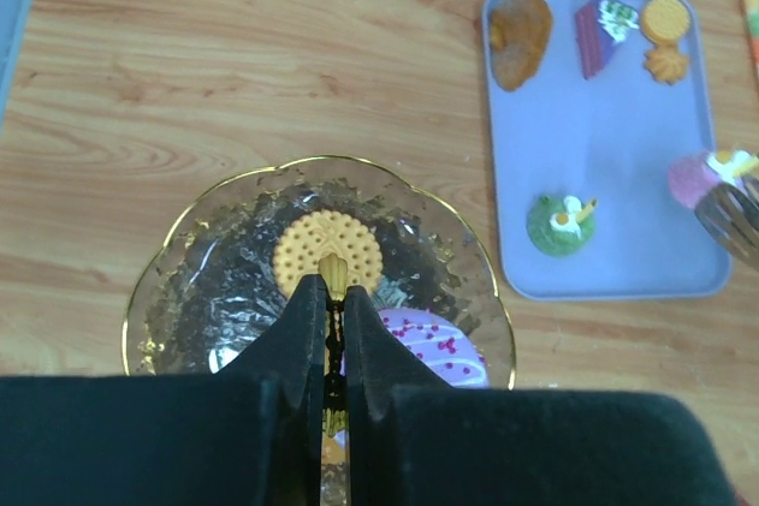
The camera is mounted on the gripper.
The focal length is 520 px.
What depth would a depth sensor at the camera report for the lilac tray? Around 0.497 meters.
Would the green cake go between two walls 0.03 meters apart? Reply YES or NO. NO
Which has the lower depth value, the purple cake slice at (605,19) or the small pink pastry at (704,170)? Closer: the small pink pastry
